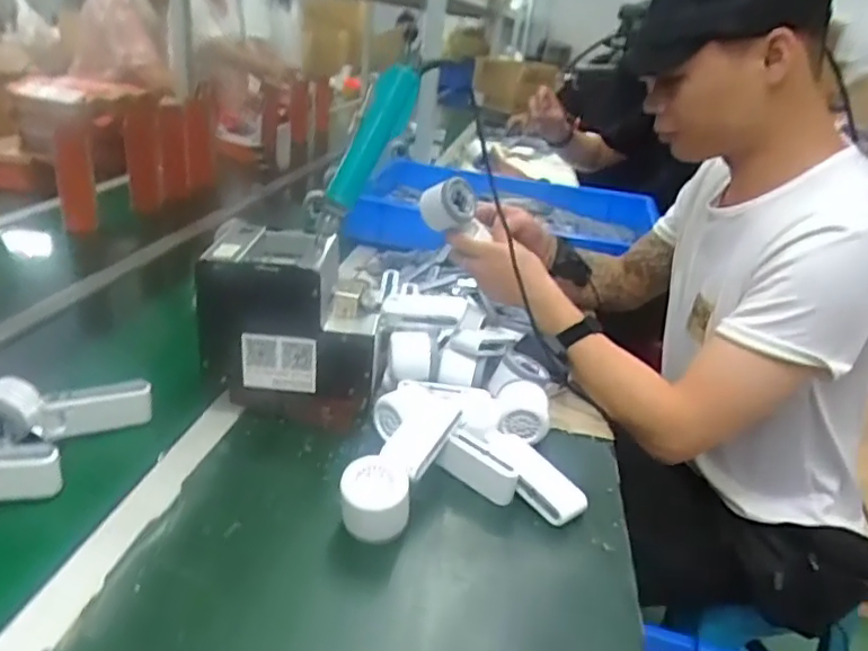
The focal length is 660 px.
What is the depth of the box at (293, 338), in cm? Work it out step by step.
Opposite edges: (298, 229), (300, 422)
Actual size ≈ 20.8 cm
Size in pixels = √((300 - 298)² + (422 - 229)²) = 193 px
Depth = focal length · actual size / size in pixels = 660 · 20.8 / 193 = 71.1 cm
